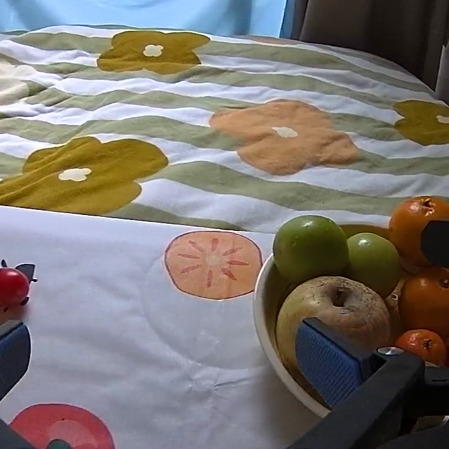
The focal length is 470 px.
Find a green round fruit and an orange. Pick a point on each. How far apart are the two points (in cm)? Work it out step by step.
Green round fruit: at (309, 244), depth ≈ 30.8 cm
Orange: at (411, 215), depth ≈ 32.2 cm
Gap across the image ≈ 9.1 cm
Depth gap = 32.2 − 30.8 = 1.4 cm
Total distance = √(gap across the image² + depth gap²) = √(9.1² + 1.4²) = 9.2 cm
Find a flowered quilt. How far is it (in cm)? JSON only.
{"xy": [172, 127], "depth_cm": 88.0}
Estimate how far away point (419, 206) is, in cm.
32.3
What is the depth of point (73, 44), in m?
1.198
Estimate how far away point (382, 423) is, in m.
0.074
